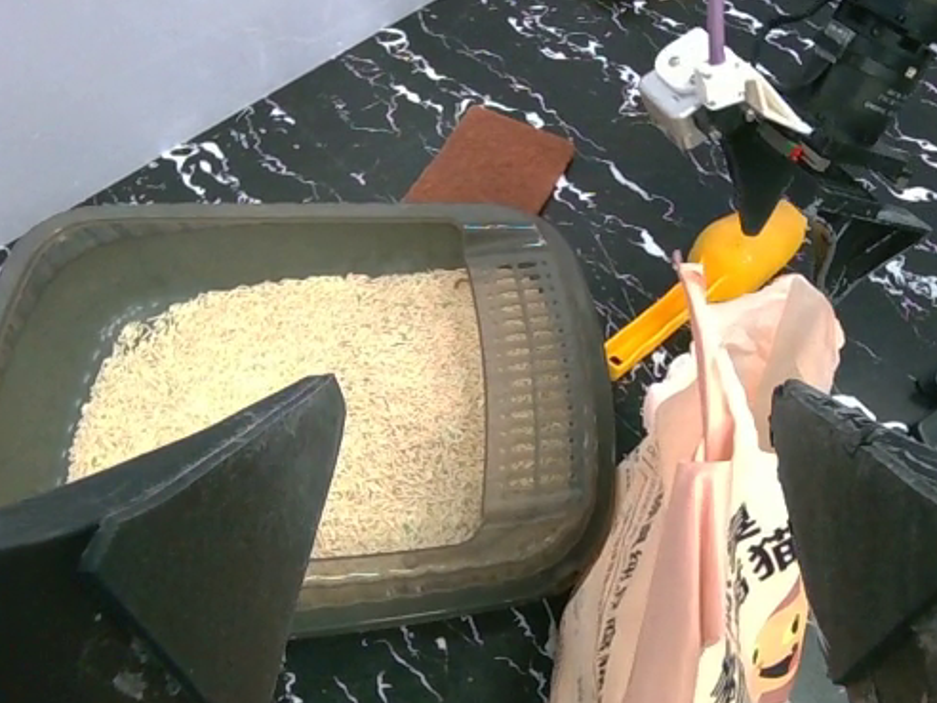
Operator: If someone blew on the litter box at pixel <98, 269> from the side facing away from the middle of the photo, which way would it drift in the image, right or left?
A. right
B. left
Robot: A
Operator: If the litter box at pixel <98, 269> were dragged vertically to the bottom of the photo, would the bottom-right quarter contain it?
A. no
B. yes
Robot: A
Operator: If you pull the bag at pixel <686, 616> toward the centre of the photo, on which side of it are you, left or right?
A. right
B. left
Robot: B
Operator: To push the bag at pixel <686, 616> off the nearer of the photo's left and right edges, which side of it do I poke, right or left?
A. left
B. right
Robot: A
Operator: In the camera's view, which way, right or left, should the yellow scoop at pixel <737, 260> be pushed to move it away from the gripper?
A. left
B. right
Robot: B
